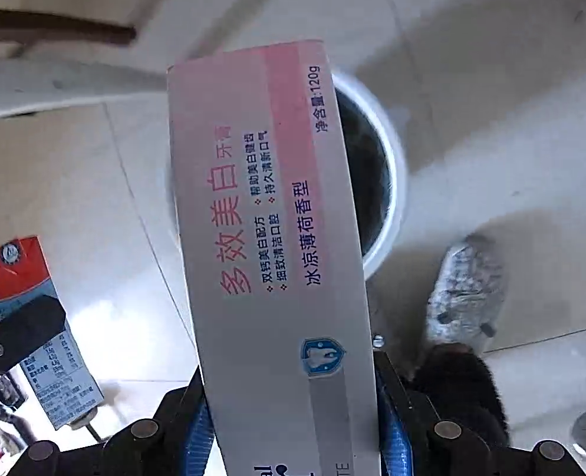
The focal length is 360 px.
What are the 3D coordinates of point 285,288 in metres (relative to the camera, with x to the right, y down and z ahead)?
(-0.002, 0.013, 0.092)

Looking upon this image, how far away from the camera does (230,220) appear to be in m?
0.09

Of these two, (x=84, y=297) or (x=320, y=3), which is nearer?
(x=320, y=3)

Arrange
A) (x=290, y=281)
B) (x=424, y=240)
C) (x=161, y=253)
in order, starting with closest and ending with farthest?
(x=290, y=281) → (x=424, y=240) → (x=161, y=253)

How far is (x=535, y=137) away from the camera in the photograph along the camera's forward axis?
1.504 feet

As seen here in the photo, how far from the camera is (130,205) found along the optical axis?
0.72 metres

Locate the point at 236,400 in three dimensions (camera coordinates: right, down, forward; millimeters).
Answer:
(-15, 44, 91)

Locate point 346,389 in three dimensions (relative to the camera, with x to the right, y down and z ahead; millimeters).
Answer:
(14, 40, 90)

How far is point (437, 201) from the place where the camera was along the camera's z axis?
0.54 metres

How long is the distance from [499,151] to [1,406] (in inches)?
94.11

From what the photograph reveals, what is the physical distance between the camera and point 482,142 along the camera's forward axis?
1.608ft

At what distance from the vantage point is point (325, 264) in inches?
3.67

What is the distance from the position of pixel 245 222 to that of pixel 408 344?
0.60 metres

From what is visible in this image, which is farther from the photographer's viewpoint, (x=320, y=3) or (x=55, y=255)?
(x=55, y=255)

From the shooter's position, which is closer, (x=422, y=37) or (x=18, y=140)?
(x=422, y=37)

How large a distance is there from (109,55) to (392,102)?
578 mm

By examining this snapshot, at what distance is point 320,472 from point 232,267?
0.07 m

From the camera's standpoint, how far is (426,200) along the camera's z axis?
0.54m

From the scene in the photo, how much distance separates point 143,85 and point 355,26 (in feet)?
1.12

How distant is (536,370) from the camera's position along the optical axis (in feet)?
1.82

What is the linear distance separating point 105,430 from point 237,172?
135.2cm

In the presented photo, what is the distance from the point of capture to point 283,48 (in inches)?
3.81

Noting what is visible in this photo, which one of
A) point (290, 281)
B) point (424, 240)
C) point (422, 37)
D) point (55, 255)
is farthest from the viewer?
point (55, 255)
